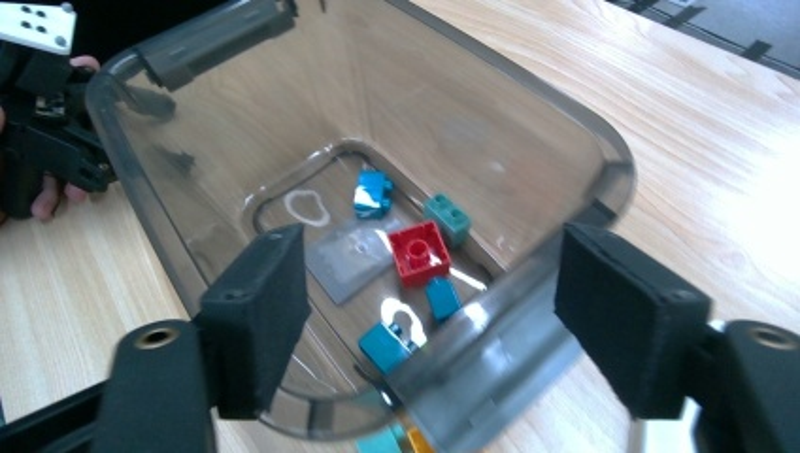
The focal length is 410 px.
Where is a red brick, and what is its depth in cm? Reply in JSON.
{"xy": [421, 253], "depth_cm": 26.4}
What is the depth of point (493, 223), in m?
0.271
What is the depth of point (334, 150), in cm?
33.9
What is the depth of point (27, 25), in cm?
25.0
